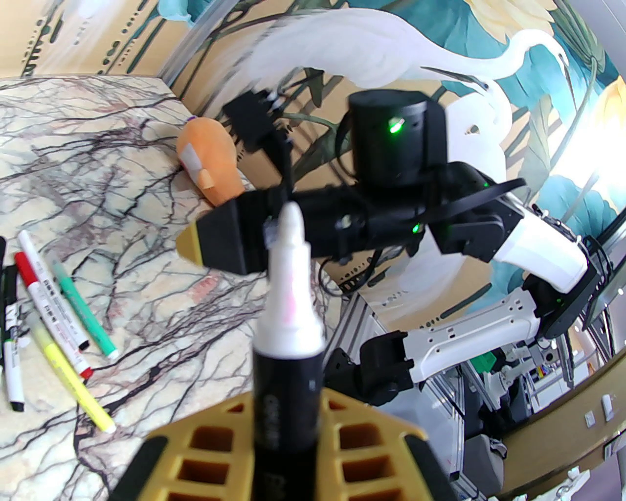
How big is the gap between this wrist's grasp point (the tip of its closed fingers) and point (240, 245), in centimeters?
15.1

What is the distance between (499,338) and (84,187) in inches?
22.97

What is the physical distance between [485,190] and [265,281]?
1.264ft

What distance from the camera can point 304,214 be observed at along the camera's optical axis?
239 millimetres

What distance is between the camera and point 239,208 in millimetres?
235

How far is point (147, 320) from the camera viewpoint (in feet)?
1.110

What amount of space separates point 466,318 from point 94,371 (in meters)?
0.439

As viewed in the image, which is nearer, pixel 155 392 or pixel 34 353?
pixel 34 353

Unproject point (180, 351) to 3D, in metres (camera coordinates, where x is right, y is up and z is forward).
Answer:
(-0.120, -0.126, 0.346)

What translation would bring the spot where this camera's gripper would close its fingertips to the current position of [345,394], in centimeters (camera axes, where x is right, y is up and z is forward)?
(8.9, -17.0, 32.5)

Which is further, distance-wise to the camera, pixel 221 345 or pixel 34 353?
pixel 221 345

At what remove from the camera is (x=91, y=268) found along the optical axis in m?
0.320

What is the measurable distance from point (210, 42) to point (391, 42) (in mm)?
434

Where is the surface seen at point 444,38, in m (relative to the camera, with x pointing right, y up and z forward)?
(0.331, 0.417, 0.509)

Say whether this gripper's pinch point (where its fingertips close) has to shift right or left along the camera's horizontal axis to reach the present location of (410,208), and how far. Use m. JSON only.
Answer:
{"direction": "right", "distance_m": 0.099}

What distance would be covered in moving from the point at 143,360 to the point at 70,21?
57.6cm

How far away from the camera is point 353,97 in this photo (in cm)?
20.2

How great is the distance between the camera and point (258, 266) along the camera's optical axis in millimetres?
238

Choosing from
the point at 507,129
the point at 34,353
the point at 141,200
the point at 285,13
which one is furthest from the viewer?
the point at 285,13

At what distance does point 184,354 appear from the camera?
34.6cm

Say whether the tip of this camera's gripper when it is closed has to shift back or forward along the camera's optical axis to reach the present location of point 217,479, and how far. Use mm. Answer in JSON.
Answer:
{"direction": "back", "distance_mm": 31}

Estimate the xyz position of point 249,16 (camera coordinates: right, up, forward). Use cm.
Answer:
(-8.4, 53.0, 63.1)

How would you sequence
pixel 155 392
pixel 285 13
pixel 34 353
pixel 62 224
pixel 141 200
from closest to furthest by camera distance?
pixel 34 353, pixel 155 392, pixel 62 224, pixel 141 200, pixel 285 13

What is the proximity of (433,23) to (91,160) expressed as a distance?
0.689m

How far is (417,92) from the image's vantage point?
0.199 meters

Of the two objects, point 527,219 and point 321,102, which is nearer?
point 527,219

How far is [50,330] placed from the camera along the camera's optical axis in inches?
9.28
